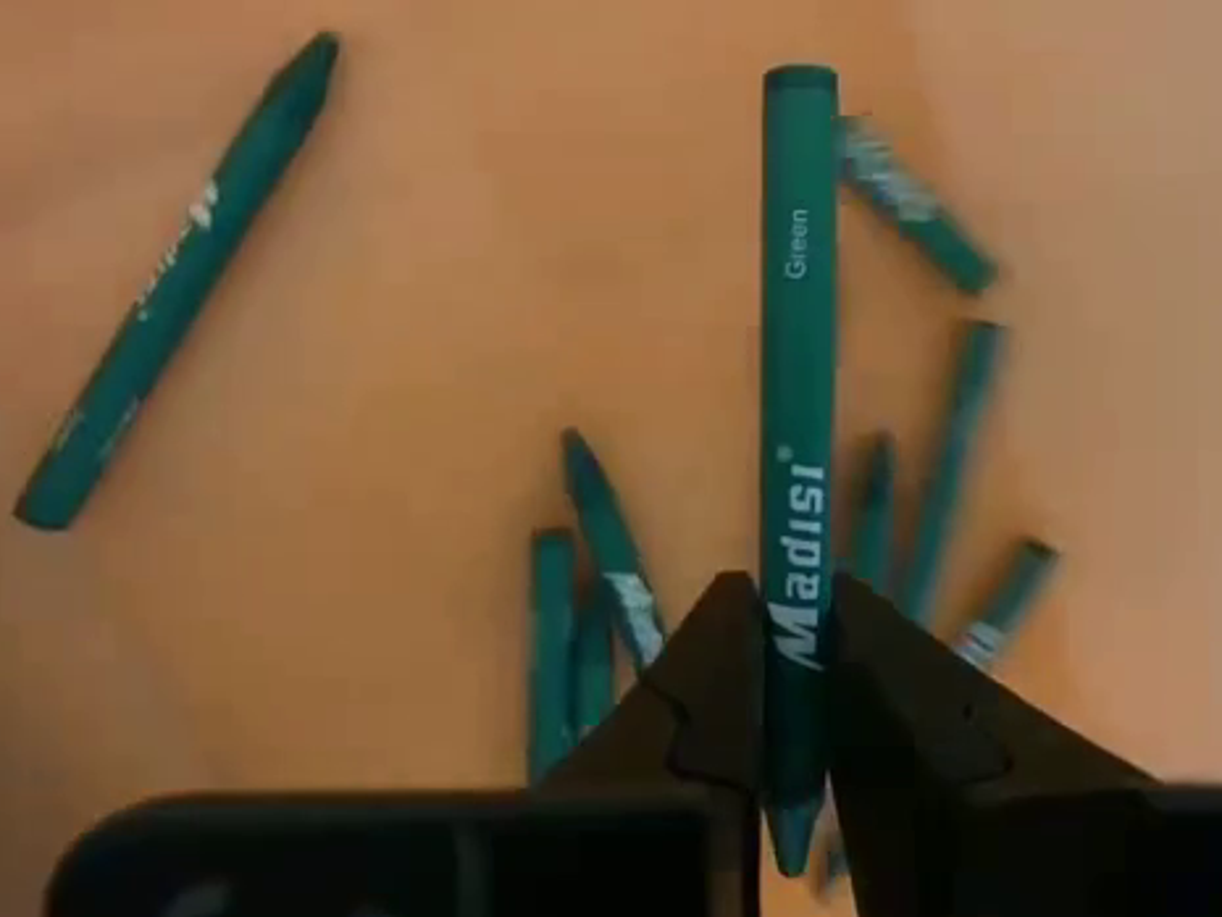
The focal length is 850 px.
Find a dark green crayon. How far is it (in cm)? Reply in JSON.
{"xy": [800, 85], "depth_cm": 8.4}
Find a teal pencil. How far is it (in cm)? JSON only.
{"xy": [981, 340], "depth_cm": 15.9}
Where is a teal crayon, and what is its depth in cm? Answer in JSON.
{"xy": [269, 137], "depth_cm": 12.9}
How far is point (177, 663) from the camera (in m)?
0.15
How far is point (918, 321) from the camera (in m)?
0.16
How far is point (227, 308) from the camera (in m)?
0.14
